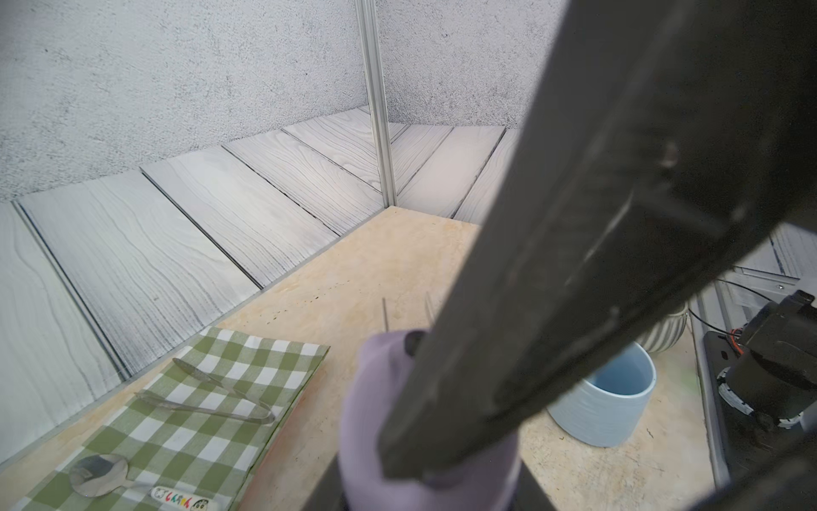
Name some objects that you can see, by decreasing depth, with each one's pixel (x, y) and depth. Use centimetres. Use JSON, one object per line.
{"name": "metal tongs", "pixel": [262, 414], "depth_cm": 35.2}
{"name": "green checkered cloth", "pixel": [200, 454], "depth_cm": 31.9}
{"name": "spoon", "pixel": [96, 475], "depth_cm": 29.7}

